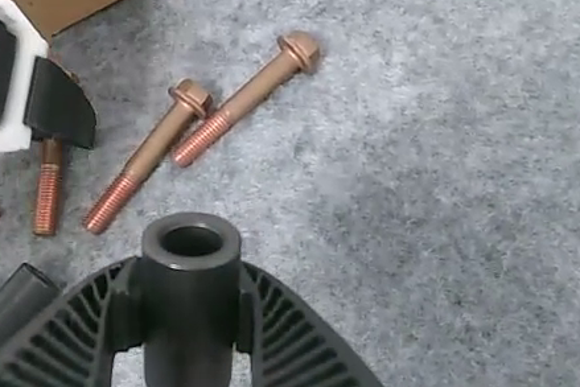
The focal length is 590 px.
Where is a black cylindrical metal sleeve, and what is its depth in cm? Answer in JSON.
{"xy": [188, 267], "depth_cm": 9.9}
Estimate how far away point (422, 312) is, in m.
0.207
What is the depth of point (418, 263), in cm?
21.4
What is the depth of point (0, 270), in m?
0.253
